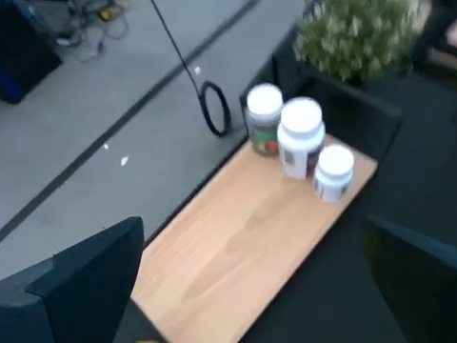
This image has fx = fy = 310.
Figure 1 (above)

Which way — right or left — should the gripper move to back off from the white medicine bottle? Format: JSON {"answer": "left"}
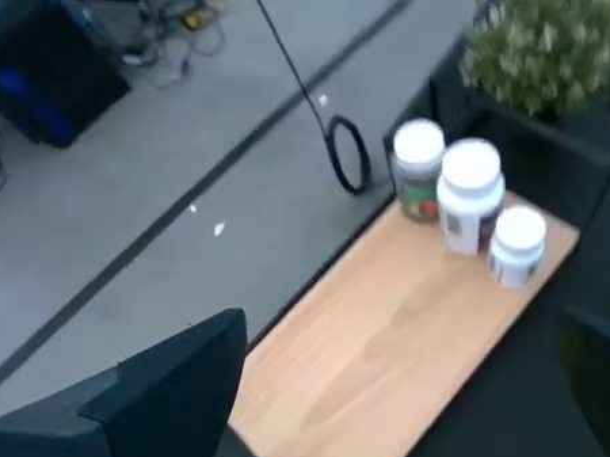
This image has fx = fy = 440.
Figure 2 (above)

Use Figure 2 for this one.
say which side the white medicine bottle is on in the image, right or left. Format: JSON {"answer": "right"}
